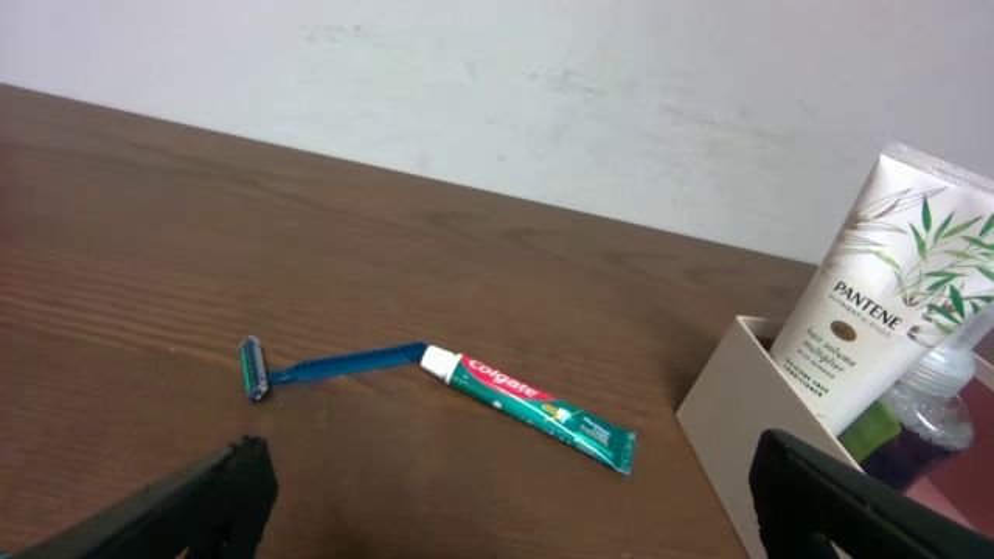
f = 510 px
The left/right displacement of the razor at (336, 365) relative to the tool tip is 11 centimetres to the left.
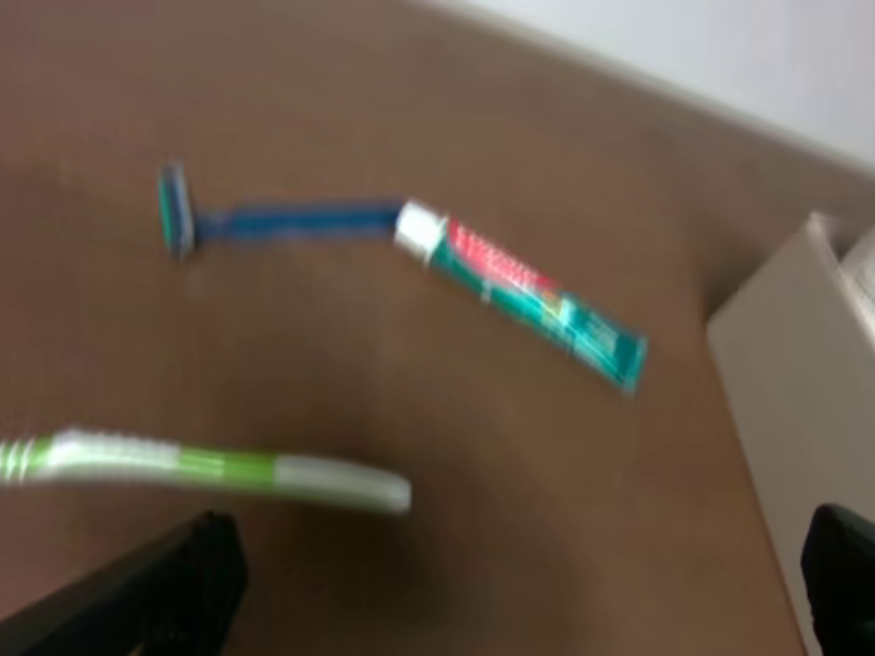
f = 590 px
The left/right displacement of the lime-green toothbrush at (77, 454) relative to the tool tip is 15 centimetres to the left.
